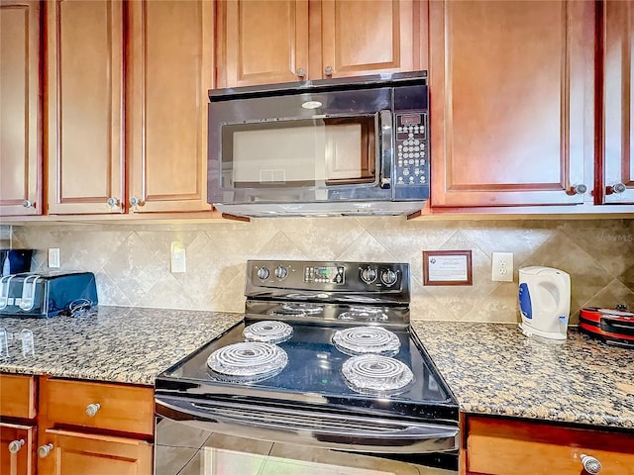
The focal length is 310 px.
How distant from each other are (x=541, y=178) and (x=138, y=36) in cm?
155

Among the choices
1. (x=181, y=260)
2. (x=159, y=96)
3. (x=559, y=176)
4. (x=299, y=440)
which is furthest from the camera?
(x=181, y=260)

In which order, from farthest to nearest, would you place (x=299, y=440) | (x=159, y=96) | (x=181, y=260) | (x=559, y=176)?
1. (x=181, y=260)
2. (x=159, y=96)
3. (x=559, y=176)
4. (x=299, y=440)

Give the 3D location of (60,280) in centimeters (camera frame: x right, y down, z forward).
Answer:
(-118, 20, 144)

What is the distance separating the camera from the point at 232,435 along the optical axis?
2.55 feet

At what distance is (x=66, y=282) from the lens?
57.8 inches

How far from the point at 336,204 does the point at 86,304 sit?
4.43 feet

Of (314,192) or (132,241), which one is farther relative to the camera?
(132,241)

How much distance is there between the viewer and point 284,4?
3.66 feet

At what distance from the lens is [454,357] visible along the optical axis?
948 millimetres

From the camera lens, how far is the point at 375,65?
1058 millimetres

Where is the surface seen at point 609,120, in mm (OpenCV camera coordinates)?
(888, -356, 949)

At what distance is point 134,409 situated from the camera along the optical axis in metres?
0.85

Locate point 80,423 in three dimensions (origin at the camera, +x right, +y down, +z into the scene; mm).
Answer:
(-673, 529, 891)

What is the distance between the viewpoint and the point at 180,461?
2.67 ft

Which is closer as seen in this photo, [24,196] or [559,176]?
[559,176]

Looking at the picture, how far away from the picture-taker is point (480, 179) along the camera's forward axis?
3.31 feet

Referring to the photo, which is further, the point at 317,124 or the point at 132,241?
the point at 132,241

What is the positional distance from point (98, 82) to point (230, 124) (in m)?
0.65

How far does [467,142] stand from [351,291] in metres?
0.71

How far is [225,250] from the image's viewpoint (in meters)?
1.51

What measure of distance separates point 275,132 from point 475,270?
0.99m

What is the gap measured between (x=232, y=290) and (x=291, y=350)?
0.58 metres
